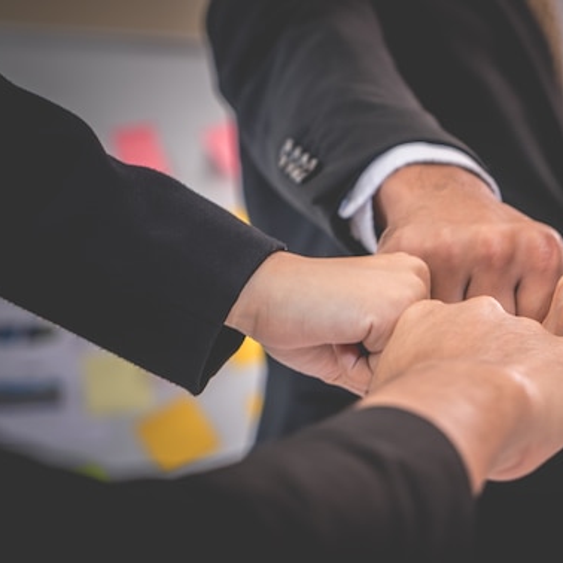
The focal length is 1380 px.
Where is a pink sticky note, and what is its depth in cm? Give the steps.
Pixel: (222, 148)
Opposite edges: (218, 125), (230, 177)
Apparent size = sqrt((230 - 218)^2 + (177 - 125)^2) = 53 px
Physical size ≈ 6.2 cm
Depth = focal length * physical size / apparent size = 1380 * 6.2 / 53 = 161.4 cm
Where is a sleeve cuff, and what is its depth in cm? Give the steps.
Pixel: (385, 170)
Opposite edges: (338, 213), (462, 151)
Apparent size = sqrt((462 - 338)^2 + (213 - 151)^2) = 139 px
Physical size ≈ 8.5 cm
Depth = focal length * physical size / apparent size = 1380 * 8.5 / 139 = 84.4 cm
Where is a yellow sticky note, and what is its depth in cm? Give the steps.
Pixel: (177, 434)
Opposite edges: (142, 441), (212, 426)
Apparent size = sqrt((212 - 142)^2 + (441 - 426)^2) = 72 px
Physical size ≈ 8.0 cm
Depth = focal length * physical size / apparent size = 1380 * 8.0 / 72 = 153.3 cm
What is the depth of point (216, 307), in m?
0.769
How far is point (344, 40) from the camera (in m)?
0.896
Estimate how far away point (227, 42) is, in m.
0.946
